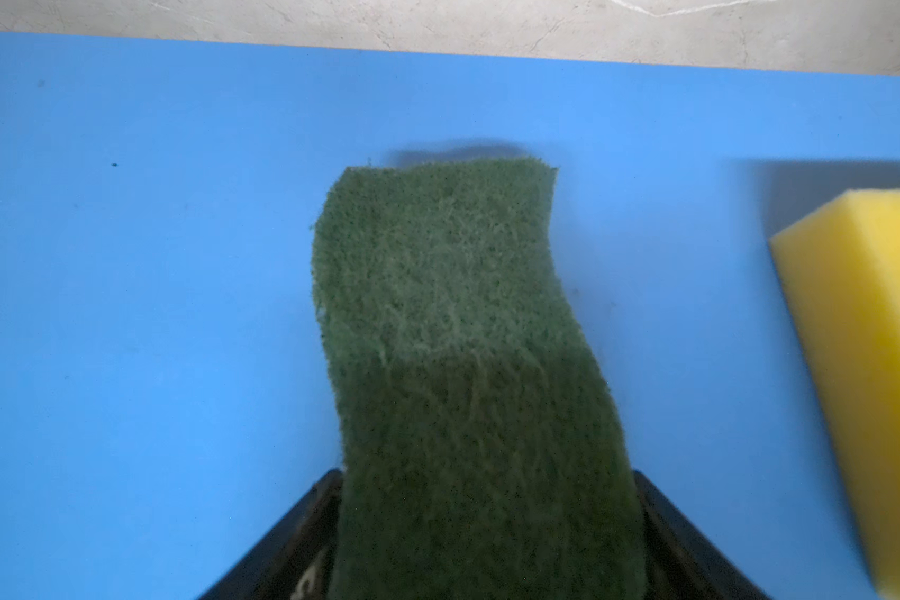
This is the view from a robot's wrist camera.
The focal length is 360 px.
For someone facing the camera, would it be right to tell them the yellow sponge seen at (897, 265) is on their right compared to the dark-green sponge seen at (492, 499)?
no
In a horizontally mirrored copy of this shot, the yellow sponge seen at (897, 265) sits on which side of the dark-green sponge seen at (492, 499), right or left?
left
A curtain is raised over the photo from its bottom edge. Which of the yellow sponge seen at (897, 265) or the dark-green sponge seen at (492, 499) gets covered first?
the dark-green sponge
